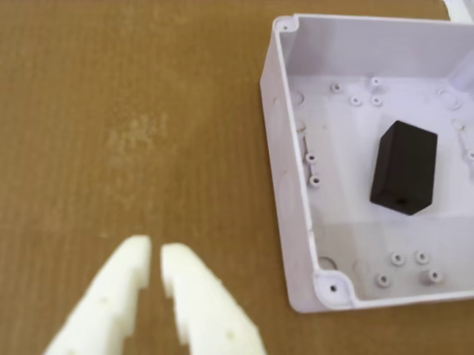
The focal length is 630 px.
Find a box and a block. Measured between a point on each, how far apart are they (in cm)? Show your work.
Box: pixel (289, 177), depth ~ 23.6 cm
Block: pixel (404, 168), depth ~ 25.2 cm
Offset across the image ~ 4.7 cm
Depth offset = 25.2 - 23.6 = 1.6 cm
Distance = sqrt(offset across the image**2 + depth offset**2) = sqrt(4.7**2 + 1.6**2) = 5.0 cm
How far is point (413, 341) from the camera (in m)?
0.24
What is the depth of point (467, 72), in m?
0.29
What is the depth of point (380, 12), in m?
0.33
